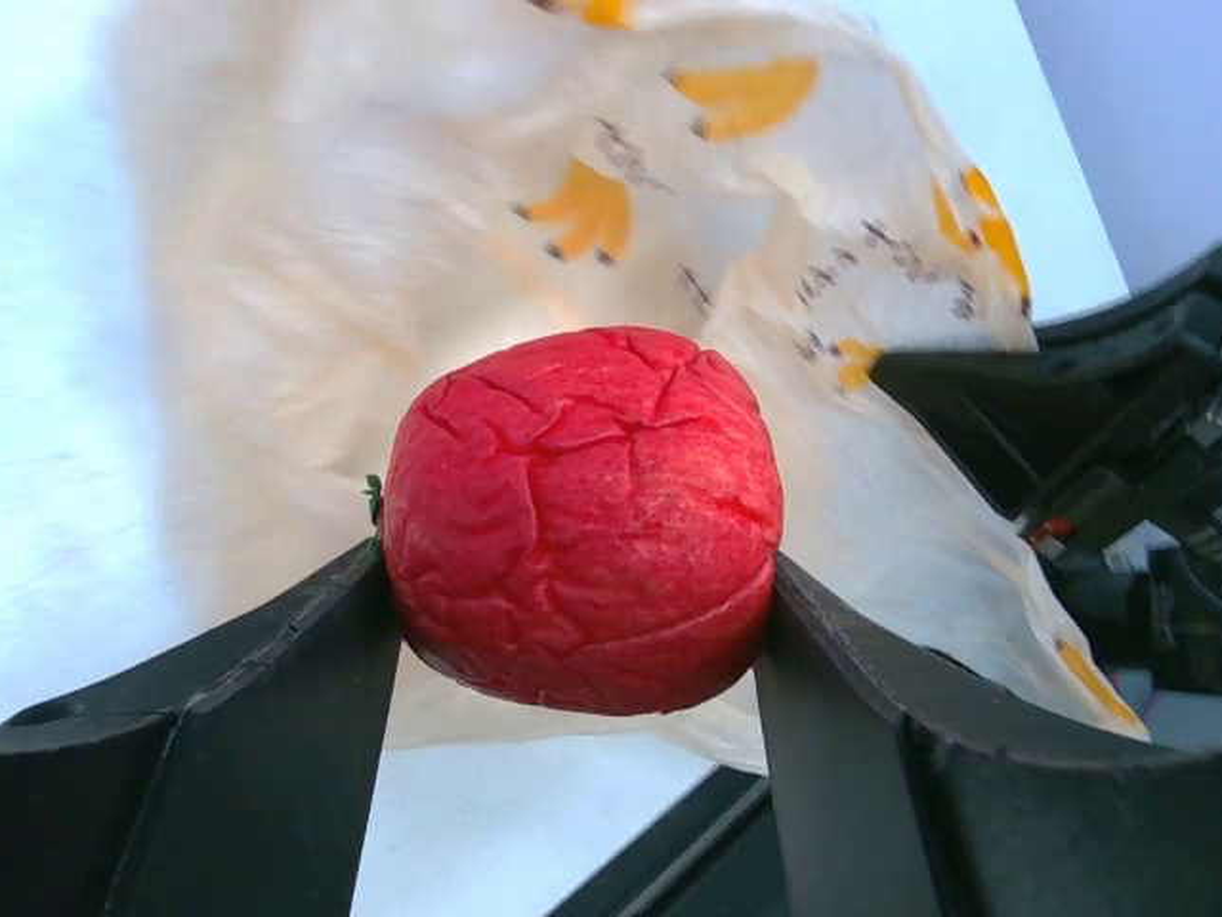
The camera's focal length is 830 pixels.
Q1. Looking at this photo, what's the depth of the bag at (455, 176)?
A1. Approx. 363 mm.

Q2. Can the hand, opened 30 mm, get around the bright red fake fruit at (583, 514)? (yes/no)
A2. No.

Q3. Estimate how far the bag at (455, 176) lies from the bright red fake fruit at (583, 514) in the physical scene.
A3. Approx. 292 mm.

